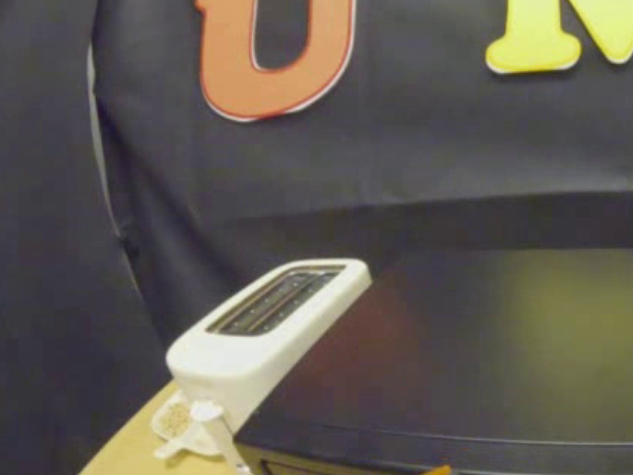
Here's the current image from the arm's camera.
| white pop-up toaster pixel | <261, 336> |
| black toaster oven position in the image | <601, 354> |
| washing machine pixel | not in view |
